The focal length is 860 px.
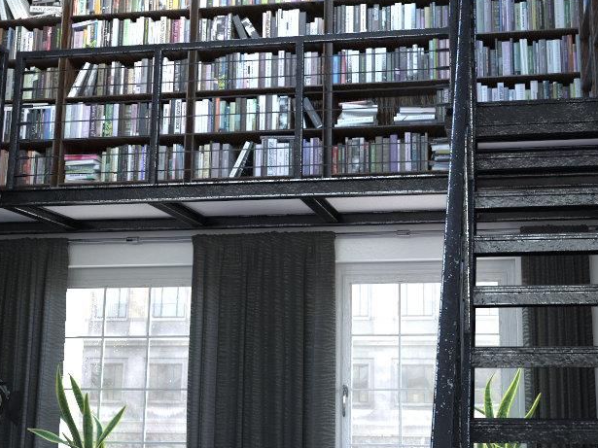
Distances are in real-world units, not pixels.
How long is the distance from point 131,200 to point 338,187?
3.81 ft

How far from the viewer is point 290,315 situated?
17.8 feet

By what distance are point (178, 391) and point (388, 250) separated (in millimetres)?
1672

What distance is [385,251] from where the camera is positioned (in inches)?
215

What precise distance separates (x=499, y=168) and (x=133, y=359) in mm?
3573

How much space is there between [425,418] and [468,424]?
3551mm

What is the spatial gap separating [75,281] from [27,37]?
1.69m

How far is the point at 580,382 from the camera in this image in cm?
492

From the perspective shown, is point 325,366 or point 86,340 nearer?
point 325,366

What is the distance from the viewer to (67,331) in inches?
237

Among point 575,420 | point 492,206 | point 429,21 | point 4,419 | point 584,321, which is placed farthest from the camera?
point 4,419

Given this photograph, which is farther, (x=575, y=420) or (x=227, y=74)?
(x=227, y=74)

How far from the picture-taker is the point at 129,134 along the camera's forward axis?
18.8 feet

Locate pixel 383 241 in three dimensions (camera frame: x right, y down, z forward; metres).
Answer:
(0.54, 0.11, 5.47)

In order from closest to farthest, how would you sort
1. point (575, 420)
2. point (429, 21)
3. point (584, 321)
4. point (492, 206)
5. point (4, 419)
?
point (575, 420)
point (492, 206)
point (584, 321)
point (429, 21)
point (4, 419)

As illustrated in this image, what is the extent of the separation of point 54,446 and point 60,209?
1.52 meters

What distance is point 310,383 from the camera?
5.35m

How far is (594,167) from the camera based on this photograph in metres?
3.00

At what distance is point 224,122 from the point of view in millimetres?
5572

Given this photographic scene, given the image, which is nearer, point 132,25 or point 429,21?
point 429,21

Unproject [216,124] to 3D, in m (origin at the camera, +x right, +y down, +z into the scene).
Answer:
(-0.53, -0.64, 5.60)

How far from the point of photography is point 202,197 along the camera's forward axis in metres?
4.77

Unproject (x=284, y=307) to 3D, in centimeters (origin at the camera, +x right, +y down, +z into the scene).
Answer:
(-9, 52, 544)
